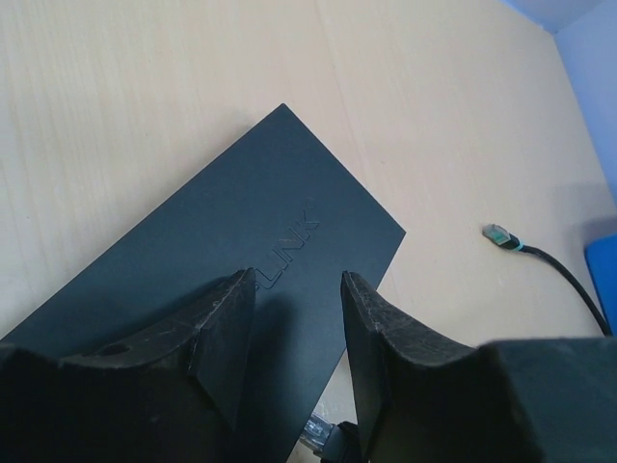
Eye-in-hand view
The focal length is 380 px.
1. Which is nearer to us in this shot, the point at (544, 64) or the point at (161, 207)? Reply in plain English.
Checking the point at (544, 64) against the point at (161, 207), the one with less depth is the point at (161, 207).
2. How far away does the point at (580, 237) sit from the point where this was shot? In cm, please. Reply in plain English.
Judging by eye, the point at (580, 237) is 48.1 centimetres from the camera.
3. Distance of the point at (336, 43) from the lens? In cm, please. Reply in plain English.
The camera is separated from the point at (336, 43) by 27.4 centimetres.
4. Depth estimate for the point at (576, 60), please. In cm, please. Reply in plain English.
Seen from the camera, the point at (576, 60) lies at a depth of 65.0 centimetres.
